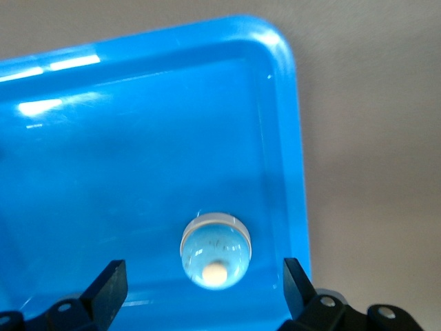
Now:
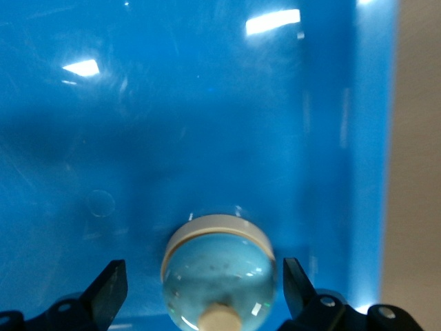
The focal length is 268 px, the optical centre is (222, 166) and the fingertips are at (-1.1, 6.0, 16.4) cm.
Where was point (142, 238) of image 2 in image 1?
[168, 229]
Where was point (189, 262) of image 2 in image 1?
[197, 240]
